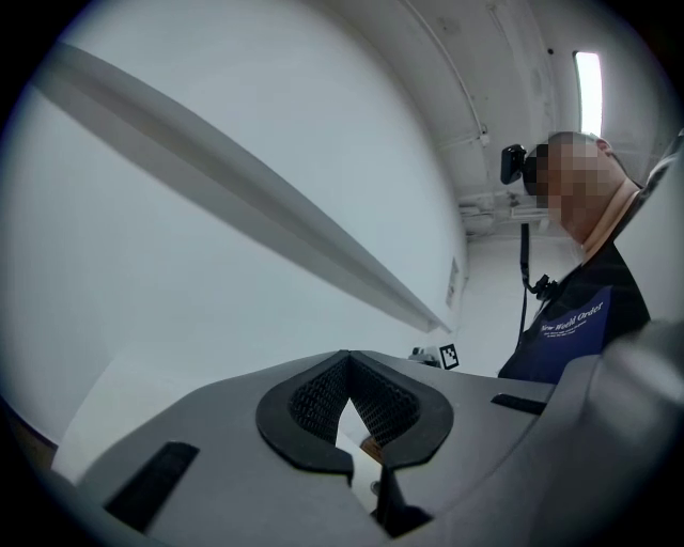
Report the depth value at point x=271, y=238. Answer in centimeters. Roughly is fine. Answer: Maybe 57cm.
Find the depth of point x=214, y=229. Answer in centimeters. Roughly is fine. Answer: That's 43cm.
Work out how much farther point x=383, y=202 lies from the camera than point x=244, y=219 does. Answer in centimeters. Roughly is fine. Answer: Something like 23cm.
